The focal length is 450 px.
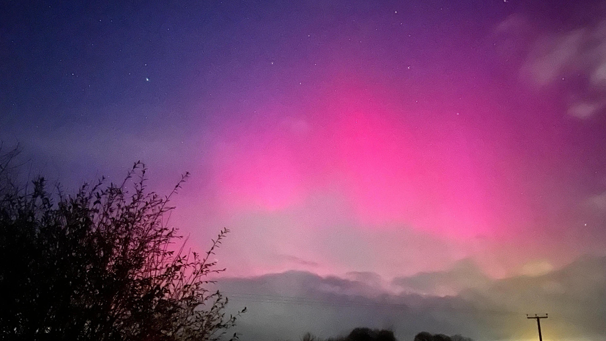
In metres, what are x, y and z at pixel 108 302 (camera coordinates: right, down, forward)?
(-2.45, 1.66, 5.69)

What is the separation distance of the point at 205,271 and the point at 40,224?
234 cm

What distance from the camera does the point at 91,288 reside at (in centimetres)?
567

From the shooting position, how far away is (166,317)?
20.3 ft

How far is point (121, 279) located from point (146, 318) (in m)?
0.64

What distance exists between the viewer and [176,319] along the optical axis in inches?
253

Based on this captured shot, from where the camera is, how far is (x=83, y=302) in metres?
5.60

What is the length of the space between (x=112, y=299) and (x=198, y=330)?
1.64 meters

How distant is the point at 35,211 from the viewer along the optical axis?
5.98 m

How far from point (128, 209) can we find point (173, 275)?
44.2 inches

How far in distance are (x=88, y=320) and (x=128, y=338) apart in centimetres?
60

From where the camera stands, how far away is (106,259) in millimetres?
5838

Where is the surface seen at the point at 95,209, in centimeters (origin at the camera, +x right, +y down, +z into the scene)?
(-280, 53, 610)

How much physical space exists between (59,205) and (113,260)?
108 cm

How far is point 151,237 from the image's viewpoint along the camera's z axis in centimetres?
623

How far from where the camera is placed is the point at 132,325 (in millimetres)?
5959

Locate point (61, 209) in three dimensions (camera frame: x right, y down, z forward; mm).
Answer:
(-3170, 519, 5938)

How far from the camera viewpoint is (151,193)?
6.47 metres
